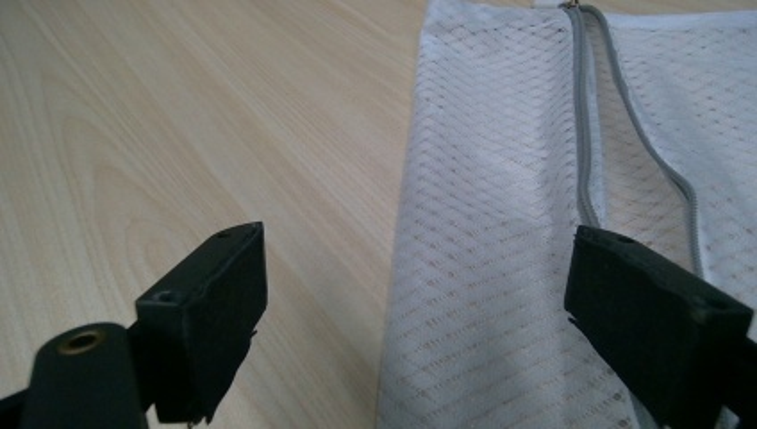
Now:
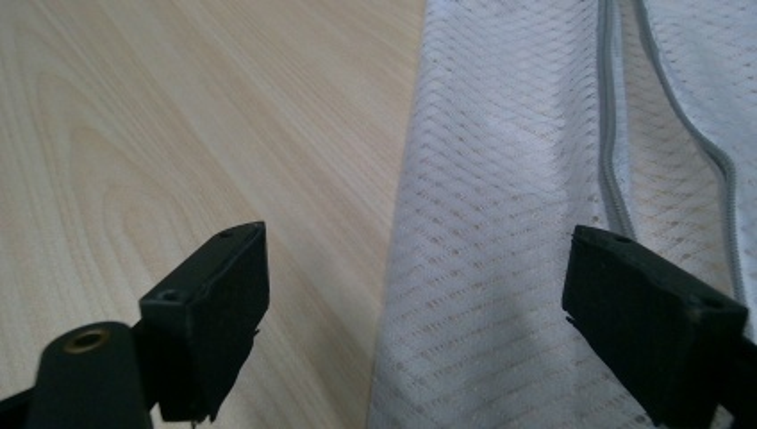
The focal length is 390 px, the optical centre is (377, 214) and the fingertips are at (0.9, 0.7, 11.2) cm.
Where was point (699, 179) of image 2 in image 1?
[668, 203]
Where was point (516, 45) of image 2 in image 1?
[502, 83]
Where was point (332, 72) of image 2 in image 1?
[335, 111]
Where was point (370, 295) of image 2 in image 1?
[374, 316]
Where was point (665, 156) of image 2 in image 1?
[639, 182]
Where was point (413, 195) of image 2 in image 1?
[411, 223]
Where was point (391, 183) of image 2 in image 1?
[391, 212]
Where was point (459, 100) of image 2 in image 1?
[451, 135]
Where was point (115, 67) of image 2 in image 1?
[134, 109]
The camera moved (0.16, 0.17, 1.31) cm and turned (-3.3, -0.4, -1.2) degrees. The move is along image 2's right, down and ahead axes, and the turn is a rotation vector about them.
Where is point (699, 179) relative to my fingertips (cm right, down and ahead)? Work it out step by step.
In image 1: (668, 203)
Lens distortion: small
Corrected for the turn = (668, 203) rotated by (3.3, 0.4, 1.2) degrees = (674, 187)
Shift in x = 674 − 699 = -25 px
Pixels from centre = 674 − 377 = 297 px
Depth = (focal length × move right − pixels from centre × move ahead) / shift = (390 × 0.16 − 297 × 1.31) / (-25) = (62.4 − 389.07) / (-25) = -326.67 / (-25) = 13.1 cm
Right of the camera = (x − centre x) × depth / focal length = (699 − 377) × 13.1 / 390 = 10.8 cm
Down from the camera = (y − centre y) × depth / focal length = (179 − 214) × 13.1 / 390 = -1.2 cm
Offset = (right, down, depth) − fingertips = (10.8, -1.2, 13.1) − (0.9, 0.7, 11.2) = (9.9, -1.9, 1.9) cm
Between the fingers? no
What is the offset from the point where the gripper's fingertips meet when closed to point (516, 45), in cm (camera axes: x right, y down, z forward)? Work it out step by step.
In image 1: (502, 83)
Lens distortion: small
Corrected for the turn = (502, 83) rotated by (3.3, 0.4, 1.2) degrees = (511, 60)
Shift in y = 60 − 45 = 15 px
Pixels from centre = 60 − 214 = -154 px
Depth = (focal length × move down − pixels from centre × move ahead) / shift = (390 × 0.17 − (-154) × 1.31) / 15 = (66.3 − (-201.74)) / 15 = 268.04 / 15 = 17.9 cm
Right of the camera = (x − centre x) × depth / focal length = (516 − 377) × 17.9 / 390 = 6.4 cm
Down from the camera = (y − centre y) × depth / focal length = (45 − 214) × 17.9 / 390 = -7.8 cm
Offset = (right, down, depth) − fingertips = (6.4, -7.8, 17.9) − (0.9, 0.7, 11.2) = (5.5, -8.5, 6.7) cm
Between the fingers? no
